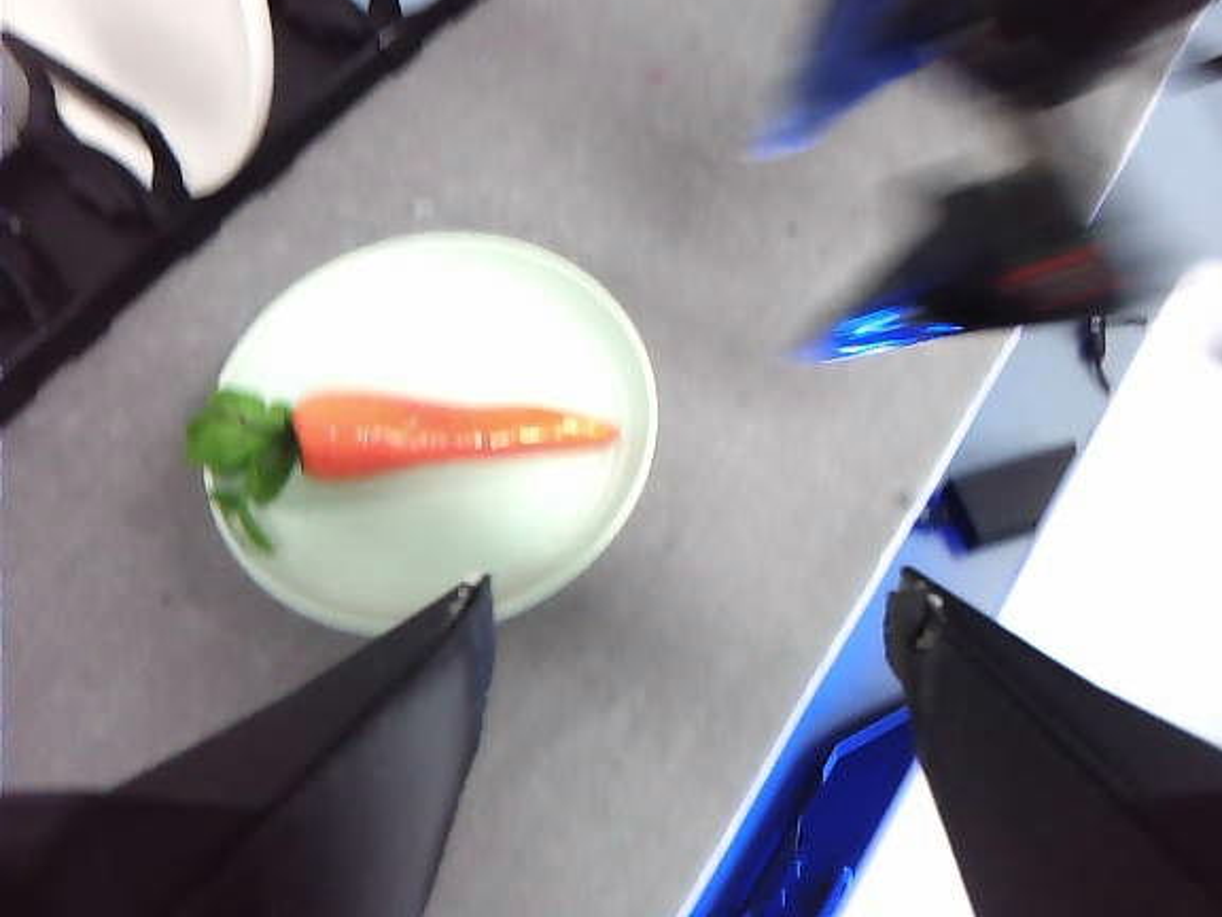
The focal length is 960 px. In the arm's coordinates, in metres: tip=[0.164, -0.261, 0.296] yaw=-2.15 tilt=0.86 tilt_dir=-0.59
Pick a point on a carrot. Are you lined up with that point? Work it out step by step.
Carrot: at (342, 434)
Where the gripper would land, going straight down: (690, 825)
Gap right in the picture: about -0.148 m
Gap up in the picture: about 0.149 m
Picture right, in the arm's axes = (cos(yaw), sin(yaw)) = (cos(-2.15), sin(-2.15)) = (-0.547, -0.837)
Picture up, in the arm's axes = (-sin(yaw), cos(yaw)) = (0.837, -0.547)
Move = gap right * picture right + gap up * picture up = -0.148 * (-0.547, -0.837) + 0.149 * (0.837, -0.547) = (0.206, 0.042) m
New position = tip + move = (0.164, -0.261) + (0.206, 0.042) = (0.370, -0.219) m
Length of the move = sqrt(0.206^2 + 0.042^2) = 0.210 m
Lined up (within 0.02 m)? 0.210 >= 0.02, so no
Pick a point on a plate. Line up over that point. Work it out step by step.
Plate: at (440, 317)
Where the gripper would land, going straight down: (690, 825)
Gap right in the picture: about -0.124 m
Gap up in the picture: about 0.231 m
Picture right, in the arm's axes = (cos(yaw), sin(yaw)) = (cos(-2.15), sin(-2.15)) = (-0.547, -0.837)
Picture up, in the arm's axes = (-sin(yaw), cos(yaw)) = (0.837, -0.547)
Move = gap right * picture right + gap up * picture up = -0.124 * (-0.547, -0.837) + 0.231 * (0.837, -0.547) = (0.261, -0.023) m
New position = tip + move = (0.164, -0.261) + (0.261, -0.023) = (0.425, -0.284) m
Length of the move = sqrt(0.261^2 + (-0.023)^2) = 0.262 m
Lined up before moving (within 0.02 m)? 0.262 >= 0.02, so no
